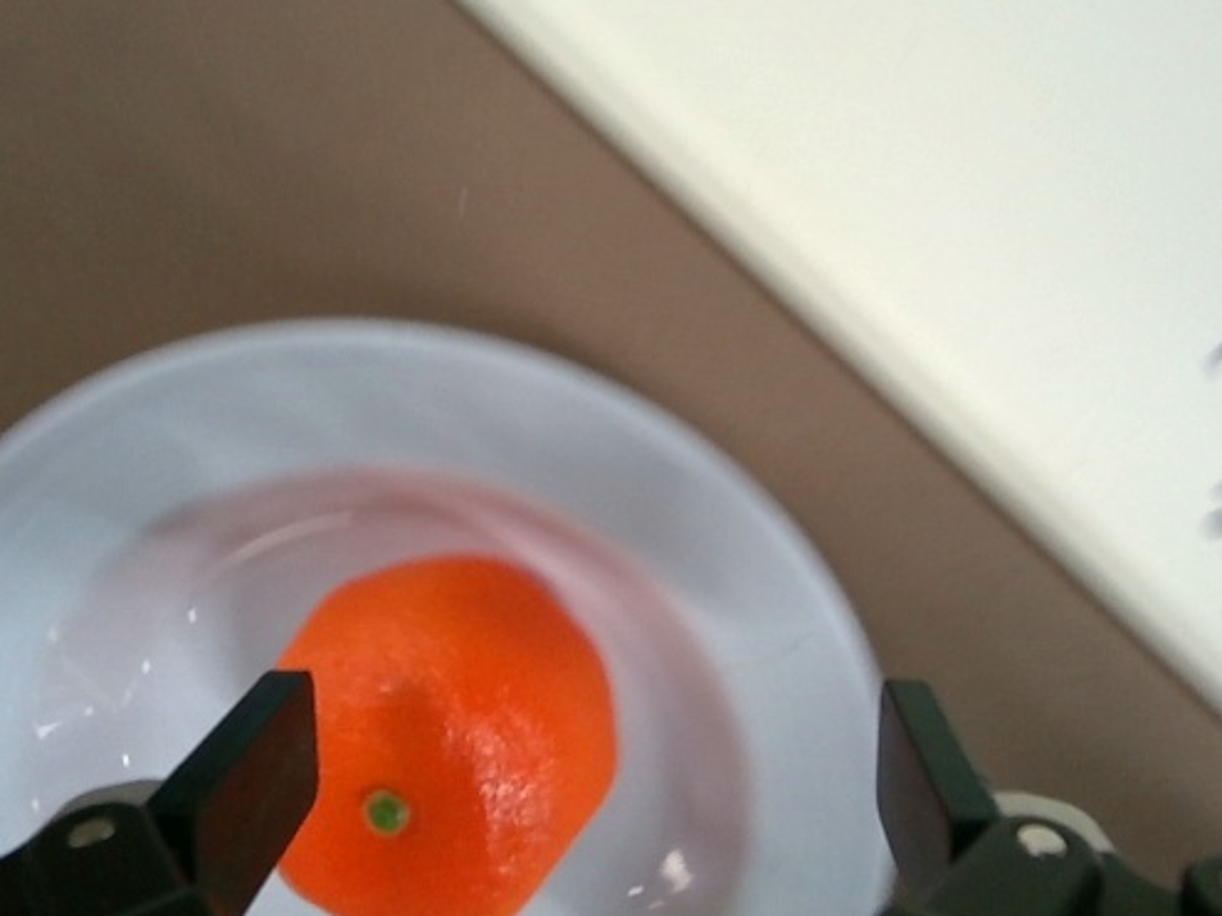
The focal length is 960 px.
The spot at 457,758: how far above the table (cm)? Its height is 5.6 cm.
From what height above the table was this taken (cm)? It's 20.7 cm up.
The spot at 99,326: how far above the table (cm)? Its height is 0.0 cm.
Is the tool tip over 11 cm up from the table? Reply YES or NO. NO.
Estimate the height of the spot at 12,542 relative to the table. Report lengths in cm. It's 2.4 cm up.
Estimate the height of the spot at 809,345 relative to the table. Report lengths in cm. It's 0.0 cm up.
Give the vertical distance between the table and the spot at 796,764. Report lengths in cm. It's 1.9 cm up.
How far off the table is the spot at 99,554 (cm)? It's 2.1 cm up.
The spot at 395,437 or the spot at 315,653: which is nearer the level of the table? It's the spot at 395,437.
